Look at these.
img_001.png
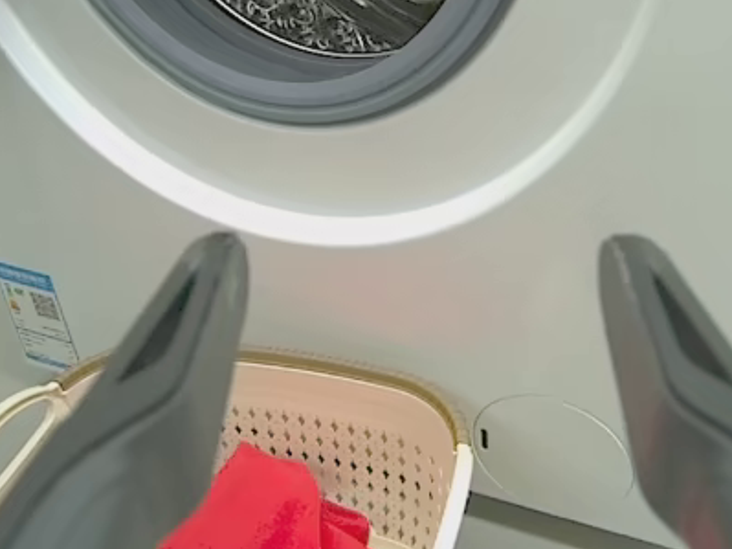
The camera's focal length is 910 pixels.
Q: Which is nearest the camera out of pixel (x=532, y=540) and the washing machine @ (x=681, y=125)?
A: washing machine @ (x=681, y=125)
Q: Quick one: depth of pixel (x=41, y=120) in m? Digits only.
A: 0.592
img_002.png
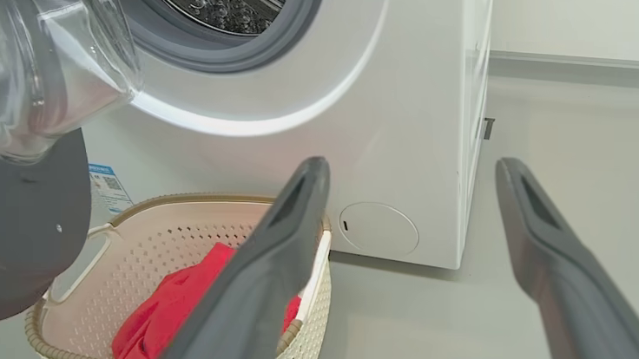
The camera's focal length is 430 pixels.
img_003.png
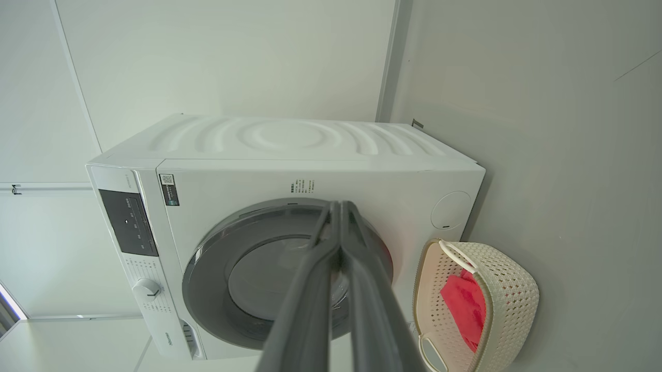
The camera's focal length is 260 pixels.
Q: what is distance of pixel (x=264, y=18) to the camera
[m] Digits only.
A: 0.724
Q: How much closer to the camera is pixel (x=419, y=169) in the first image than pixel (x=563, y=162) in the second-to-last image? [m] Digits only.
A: 0.191
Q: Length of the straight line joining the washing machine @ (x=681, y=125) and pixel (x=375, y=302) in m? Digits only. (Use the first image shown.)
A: 0.220
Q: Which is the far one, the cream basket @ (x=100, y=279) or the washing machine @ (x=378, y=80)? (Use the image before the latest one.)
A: cream basket
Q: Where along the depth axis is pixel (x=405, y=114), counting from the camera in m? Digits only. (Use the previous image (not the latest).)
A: 0.409
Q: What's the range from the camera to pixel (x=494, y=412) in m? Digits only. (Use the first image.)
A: 0.577
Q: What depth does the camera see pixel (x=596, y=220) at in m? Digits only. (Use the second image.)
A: 0.596
